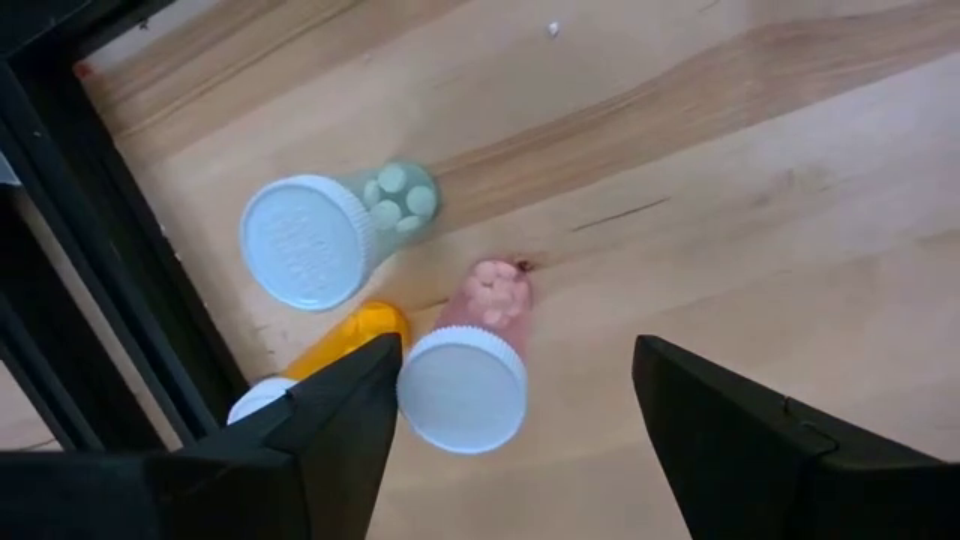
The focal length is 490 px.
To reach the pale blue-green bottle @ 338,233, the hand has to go left.
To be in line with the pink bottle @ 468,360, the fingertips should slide 0.5 in to the left.
